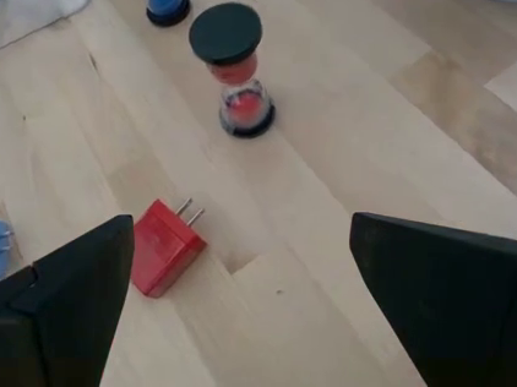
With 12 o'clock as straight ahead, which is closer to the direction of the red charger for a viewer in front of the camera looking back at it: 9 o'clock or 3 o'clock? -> 3 o'clock
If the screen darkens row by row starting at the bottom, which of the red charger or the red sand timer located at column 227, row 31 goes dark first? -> The red charger
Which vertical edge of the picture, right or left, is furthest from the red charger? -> Right
